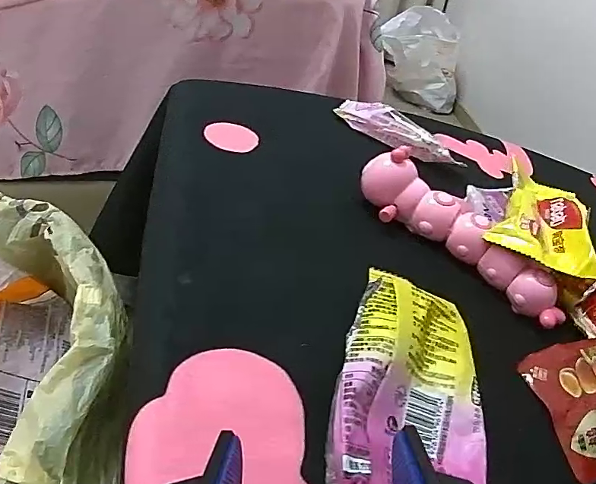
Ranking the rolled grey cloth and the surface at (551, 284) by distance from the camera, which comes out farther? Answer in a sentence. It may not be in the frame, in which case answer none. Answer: none
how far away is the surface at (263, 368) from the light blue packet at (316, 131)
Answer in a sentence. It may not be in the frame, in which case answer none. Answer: none
